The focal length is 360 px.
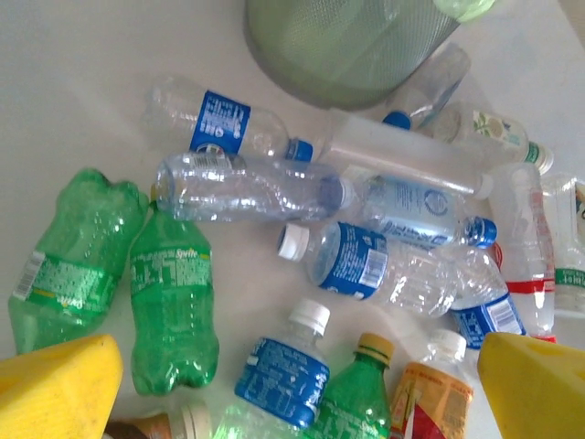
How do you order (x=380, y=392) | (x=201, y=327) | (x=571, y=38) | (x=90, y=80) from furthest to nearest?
(x=571, y=38)
(x=90, y=80)
(x=380, y=392)
(x=201, y=327)

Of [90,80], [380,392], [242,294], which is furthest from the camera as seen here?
[90,80]

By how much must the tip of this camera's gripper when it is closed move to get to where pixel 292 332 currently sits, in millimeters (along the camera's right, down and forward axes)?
(-2, 54, 188)

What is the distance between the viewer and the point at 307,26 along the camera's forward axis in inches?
12.64

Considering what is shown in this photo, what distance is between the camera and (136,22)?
38.2 centimetres

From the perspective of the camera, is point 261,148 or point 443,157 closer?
point 261,148

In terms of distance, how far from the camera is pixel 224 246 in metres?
0.33

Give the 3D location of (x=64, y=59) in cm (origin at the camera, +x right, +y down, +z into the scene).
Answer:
(-22.2, -15.4, 34.5)

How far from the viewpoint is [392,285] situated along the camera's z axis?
0.31 meters

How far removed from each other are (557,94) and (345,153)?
440 mm

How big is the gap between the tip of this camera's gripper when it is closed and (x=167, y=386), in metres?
0.19

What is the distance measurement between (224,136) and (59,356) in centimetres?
25.4

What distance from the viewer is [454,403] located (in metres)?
0.28

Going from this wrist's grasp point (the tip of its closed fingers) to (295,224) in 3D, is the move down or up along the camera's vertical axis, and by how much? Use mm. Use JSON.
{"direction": "up", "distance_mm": 30}

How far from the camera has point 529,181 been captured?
38.7cm

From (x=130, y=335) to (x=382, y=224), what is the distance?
0.23 m

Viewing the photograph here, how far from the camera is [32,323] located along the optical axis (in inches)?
9.14

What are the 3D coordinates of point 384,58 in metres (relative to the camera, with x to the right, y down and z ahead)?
(0.085, -0.149, 0.334)

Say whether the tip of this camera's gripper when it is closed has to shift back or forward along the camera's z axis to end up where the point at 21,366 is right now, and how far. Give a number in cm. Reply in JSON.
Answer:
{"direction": "back", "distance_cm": 1.9}

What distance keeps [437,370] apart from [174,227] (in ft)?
0.80

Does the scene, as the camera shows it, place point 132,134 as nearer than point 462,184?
Yes

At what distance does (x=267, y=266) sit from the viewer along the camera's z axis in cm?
33.6

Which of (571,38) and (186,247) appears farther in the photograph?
(571,38)

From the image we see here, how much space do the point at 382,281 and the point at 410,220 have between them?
0.225 ft

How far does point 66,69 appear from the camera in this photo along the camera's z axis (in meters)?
0.34

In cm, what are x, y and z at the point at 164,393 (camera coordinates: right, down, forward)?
(-8.8, 11.9, 24.2)

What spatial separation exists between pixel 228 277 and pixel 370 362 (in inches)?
5.55
